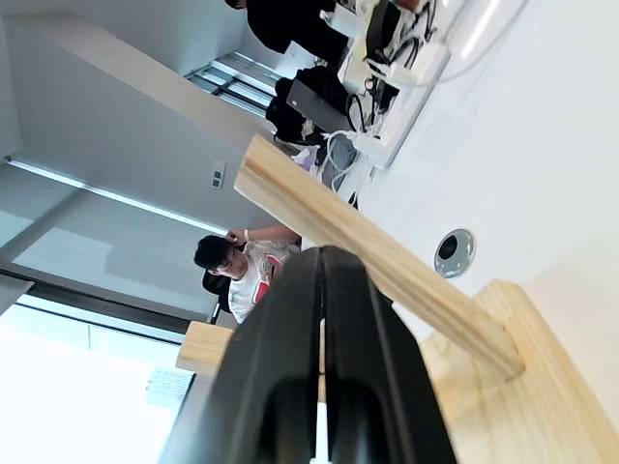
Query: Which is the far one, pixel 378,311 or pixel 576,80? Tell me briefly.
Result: Probably pixel 576,80.
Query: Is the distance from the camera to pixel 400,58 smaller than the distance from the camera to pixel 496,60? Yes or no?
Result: no
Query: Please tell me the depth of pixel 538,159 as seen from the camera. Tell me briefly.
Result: Estimated at 26.1 cm.
